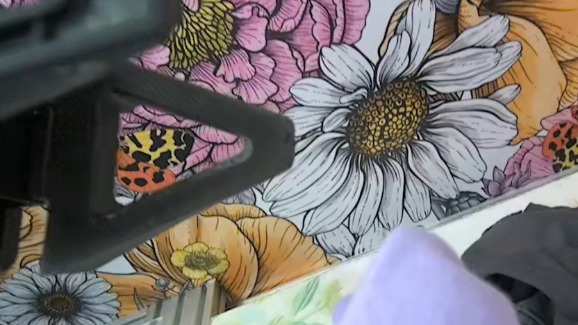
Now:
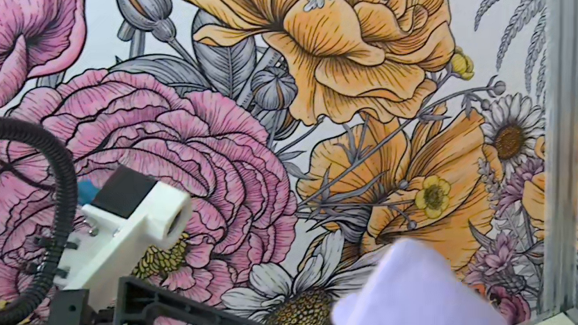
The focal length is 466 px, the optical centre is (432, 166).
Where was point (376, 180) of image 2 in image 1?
out of view
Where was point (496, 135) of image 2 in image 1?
out of view
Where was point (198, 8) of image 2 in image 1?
out of view
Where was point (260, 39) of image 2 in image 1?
out of view
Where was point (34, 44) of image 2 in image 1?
out of view
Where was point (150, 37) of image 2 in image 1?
out of view
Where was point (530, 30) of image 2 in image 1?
out of view
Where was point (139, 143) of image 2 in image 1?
out of view
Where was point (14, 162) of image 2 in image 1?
out of view
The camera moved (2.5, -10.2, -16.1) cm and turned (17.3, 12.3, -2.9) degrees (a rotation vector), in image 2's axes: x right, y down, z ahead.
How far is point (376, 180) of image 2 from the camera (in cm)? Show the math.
Match in image 1: out of view, so can't triangulate
Estimated depth ≈ 65.1 cm
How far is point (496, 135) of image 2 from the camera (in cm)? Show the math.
Match in image 1: out of view, so can't triangulate
Estimated depth ≈ 71.1 cm
